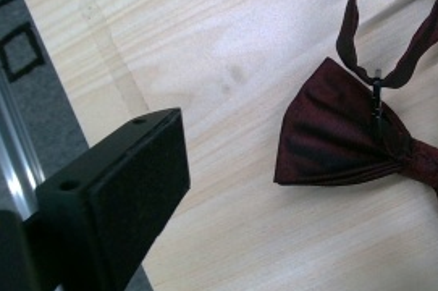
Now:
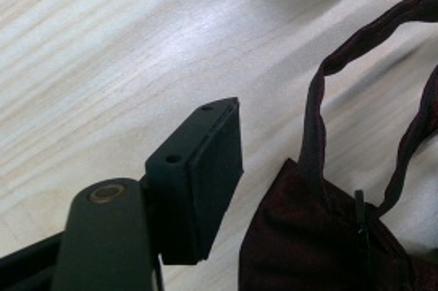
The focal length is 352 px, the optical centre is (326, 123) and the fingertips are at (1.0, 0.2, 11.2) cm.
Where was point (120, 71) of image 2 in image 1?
out of view
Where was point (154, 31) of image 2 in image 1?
out of view
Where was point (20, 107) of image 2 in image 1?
[142, 4]
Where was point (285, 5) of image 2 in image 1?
out of view
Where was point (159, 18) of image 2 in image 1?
out of view
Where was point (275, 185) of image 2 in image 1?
[316, 72]
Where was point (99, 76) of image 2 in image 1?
out of view
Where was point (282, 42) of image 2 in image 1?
out of view
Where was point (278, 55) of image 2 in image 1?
out of view
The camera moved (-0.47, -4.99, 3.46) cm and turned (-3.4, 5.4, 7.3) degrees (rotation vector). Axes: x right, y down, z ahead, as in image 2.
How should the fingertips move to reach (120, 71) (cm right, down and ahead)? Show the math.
Same point in image 1: out of view, so can't triangulate
Depth by eye: about 12.4 cm
Right of the camera = (x - centre x) * depth / focal length = (120 - 326) * 12.4 / 352 = -7.3 cm
Down from the camera = (y - centre y) * depth / focal length = (71 - 123) * 12.4 / 352 = -1.8 cm
Offset = (right, down, depth) - fingertips = (-7.3, -1.8, 12.4) - (1.0, 0.2, 11.2) = (-8.3, -2.0, 1.2) cm
If I closed now, would that point be between the fingertips? no
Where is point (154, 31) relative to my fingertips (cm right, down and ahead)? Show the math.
Same point in image 1: out of view, so can't triangulate
Depth by eye: about 12.3 cm
Right of the camera = (x - centre x) * depth / focal length = (154 - 326) * 12.3 / 352 = -6.0 cm
Down from the camera = (y - centre y) * depth / focal length = (31 - 123) * 12.3 / 352 = -3.2 cm
Offset = (right, down, depth) - fingertips = (-6.0, -3.2, 12.3) - (1.0, 0.2, 11.2) = (-7.0, -3.4, 1.1) cm
If I closed now, would that point be between the fingertips? no
